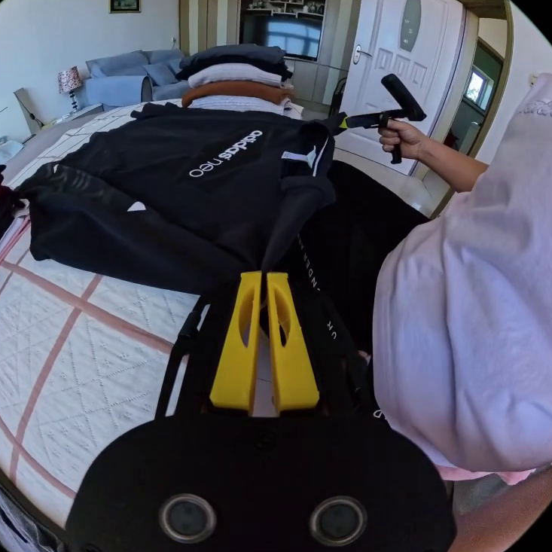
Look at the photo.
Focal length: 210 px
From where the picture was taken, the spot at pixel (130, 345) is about 16.9 cm away.
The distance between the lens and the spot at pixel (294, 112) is 65.0 cm.
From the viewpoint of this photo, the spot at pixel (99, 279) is 19.5 cm away.
